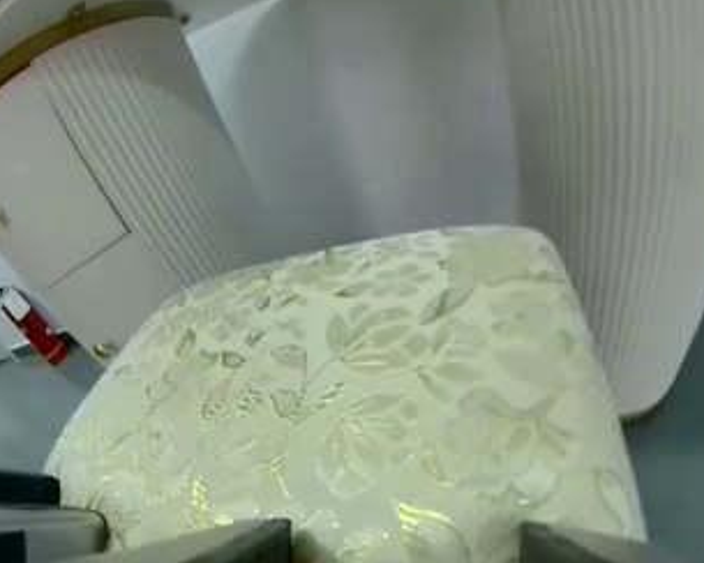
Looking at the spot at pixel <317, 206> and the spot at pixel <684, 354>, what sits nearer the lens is the spot at pixel <684, 354>.
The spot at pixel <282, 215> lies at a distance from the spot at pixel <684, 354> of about eighty-seven centimetres.
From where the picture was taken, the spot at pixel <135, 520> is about eleven centimetres away.
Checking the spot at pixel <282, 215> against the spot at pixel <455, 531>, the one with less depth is the spot at pixel <455, 531>.
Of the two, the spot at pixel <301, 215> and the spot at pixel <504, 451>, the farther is the spot at pixel <301, 215>.
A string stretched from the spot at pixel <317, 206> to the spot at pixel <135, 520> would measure eighty centimetres.
